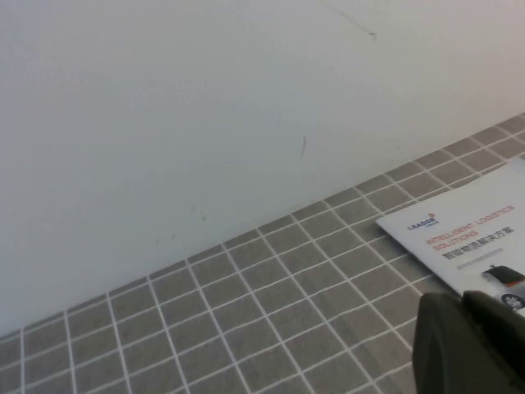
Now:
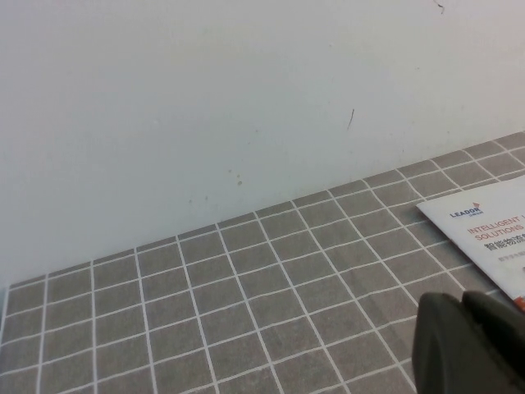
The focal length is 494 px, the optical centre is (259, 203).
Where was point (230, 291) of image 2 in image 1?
[205, 327]
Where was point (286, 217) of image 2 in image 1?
[253, 246]
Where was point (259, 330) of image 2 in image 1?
[237, 363]
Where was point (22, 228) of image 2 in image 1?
out of view
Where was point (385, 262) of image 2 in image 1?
[352, 281]
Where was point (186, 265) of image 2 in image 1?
[160, 305]
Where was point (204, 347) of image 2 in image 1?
[184, 386]
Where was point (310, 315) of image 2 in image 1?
[285, 342]
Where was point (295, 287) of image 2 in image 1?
[268, 316]
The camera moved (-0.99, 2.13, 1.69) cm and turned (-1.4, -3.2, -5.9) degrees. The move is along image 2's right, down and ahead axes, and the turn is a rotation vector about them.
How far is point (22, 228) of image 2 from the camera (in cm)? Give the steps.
Same point in image 1: out of view, so can't triangulate
Estimated depth ≈ 53.1 cm
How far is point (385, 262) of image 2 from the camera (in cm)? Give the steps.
Same point in image 1: (352, 281)
Lens distortion: small
With the camera's turn undone = (352, 281) rotated by (1.4, 3.2, 5.9) degrees = (372, 280)
Disparity in y = 280 - 262 = 18 px
Pixels from centre = 280 - 203 = 77 px
Depth = (focal length × move down - pixels from centre × move ahead) / disparity = (494 × 2.13 - 77 × 1.69) / 18 = (1052.22 - 130.13) / 18 = 922.09 / 18 = 51.2 cm
